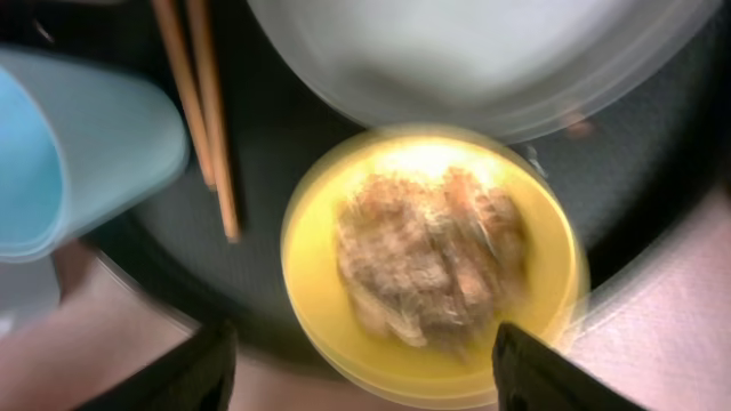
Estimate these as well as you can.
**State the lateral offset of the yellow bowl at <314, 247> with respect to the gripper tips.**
0.022 metres left.

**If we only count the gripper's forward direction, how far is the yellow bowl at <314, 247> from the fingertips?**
About 0.077 metres.

